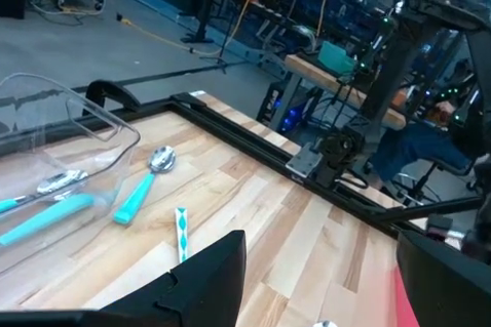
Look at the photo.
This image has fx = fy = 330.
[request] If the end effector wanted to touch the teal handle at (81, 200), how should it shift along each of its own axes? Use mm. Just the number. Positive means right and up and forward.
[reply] (-261, -92, 266)
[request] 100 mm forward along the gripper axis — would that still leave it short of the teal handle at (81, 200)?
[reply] Yes.
